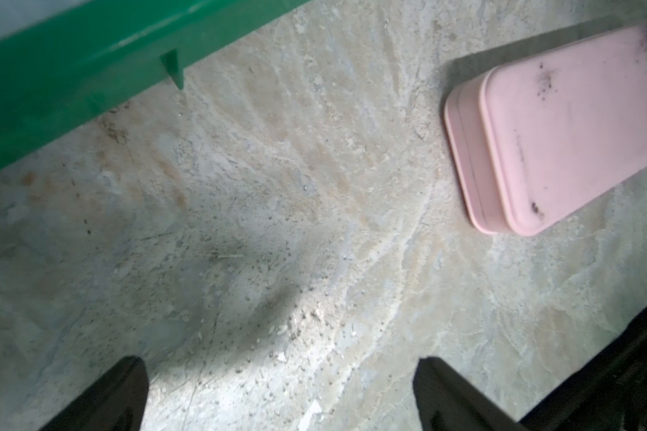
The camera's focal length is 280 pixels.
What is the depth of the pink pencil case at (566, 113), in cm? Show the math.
Real size ≈ 8.6 cm
Edge pixels: (547, 51), (593, 198)
Size in pixels = sqrt((593 - 547)^2 + (198 - 51)^2) = 154 px
Depth = focal length * real size / size in pixels = 280 * 8.6 / 154 = 15.6 cm
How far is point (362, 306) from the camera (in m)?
0.154
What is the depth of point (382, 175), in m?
0.159
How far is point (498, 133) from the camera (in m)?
0.147
